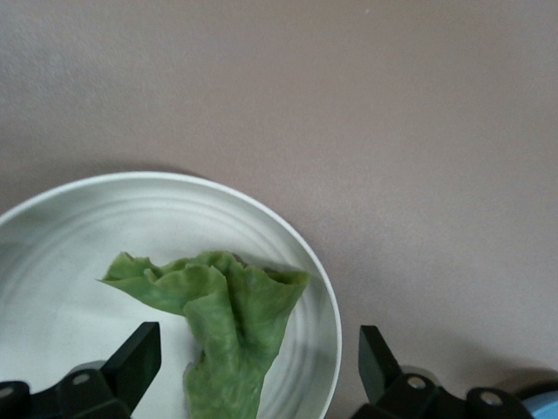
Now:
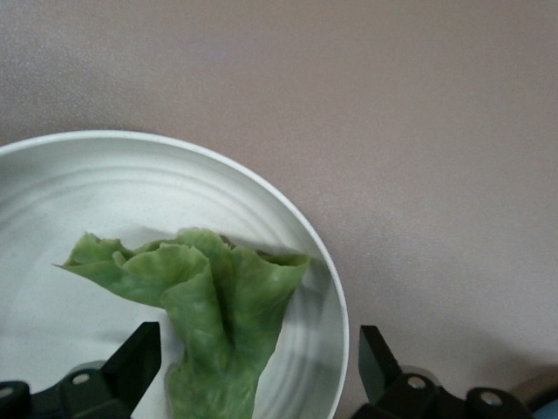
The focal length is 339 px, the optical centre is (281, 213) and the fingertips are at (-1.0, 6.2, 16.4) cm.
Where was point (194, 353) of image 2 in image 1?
[212, 355]
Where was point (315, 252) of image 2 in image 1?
[314, 271]
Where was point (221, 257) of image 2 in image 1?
[235, 274]
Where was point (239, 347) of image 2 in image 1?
[249, 350]
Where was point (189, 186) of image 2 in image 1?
[208, 213]
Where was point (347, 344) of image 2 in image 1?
[340, 348]
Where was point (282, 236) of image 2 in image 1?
[285, 256]
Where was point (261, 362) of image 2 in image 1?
[267, 363]
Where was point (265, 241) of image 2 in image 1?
[271, 259]
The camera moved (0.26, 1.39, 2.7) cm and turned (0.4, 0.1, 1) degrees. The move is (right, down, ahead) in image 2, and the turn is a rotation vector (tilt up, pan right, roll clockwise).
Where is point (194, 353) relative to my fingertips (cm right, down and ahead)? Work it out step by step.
In image 1: (212, 355)
Lens distortion: small
With the camera's turn undone = (212, 355) rotated by (-0.4, -0.1, -1) degrees = (214, 359)
Disparity in x = 214 - 194 = 20 px
Pixels from centre = 214 - 281 = -67 px
Depth = (focal length * move right - pixels from centre * move ahead) / disparity = (339 * 0.26 - (-67) * 2.7) / 20 = (88.14 - (-180.9)) / 20 = 269.04 / 20 = 13.5 cm
Right of the camera = (x - centre x) * depth / focal length = (194 - 281) * 13.5 / 339 = -3.5 cm
Down from the camera = (y - centre y) * depth / focal length = (353 - 213) * 13.5 / 339 = 5.6 cm
From the fingertips = (right, down, depth) - fingertips = (-3.5, 5.6, 13.5) - (-1.0, 6.2, 16.4) = (-2.5, -0.6, -2.9) cm
Between the fingers? maybe
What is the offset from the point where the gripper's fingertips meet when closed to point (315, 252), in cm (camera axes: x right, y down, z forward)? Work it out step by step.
In image 1: (314, 271)
Lens distortion: small
With the camera's turn undone = (314, 271) rotated by (-0.4, -0.1, -1) degrees = (314, 273)
Disparity in y = 273 - 252 = 21 px
Pixels from centre = 273 - 213 = 60 px
Depth = (focal length * move down - pixels from centre * move ahead) / disparity = (339 * 1.39 - 60 * 2.7) / 21 = (471.21 - 162) / 21 = 309.21 / 21 = 14.7 cm
Right of the camera = (x - centre x) * depth / focal length = (315 - 281) * 14.7 / 339 = 1.5 cm
Down from the camera = (y - centre y) * depth / focal length = (252 - 213) * 14.7 / 339 = 1.7 cm
From the fingertips = (right, down, depth) - fingertips = (1.5, 1.7, 14.7) - (-1.0, 6.2, 16.4) = (2.5, -4.5, -1.7) cm
Between the fingers? no
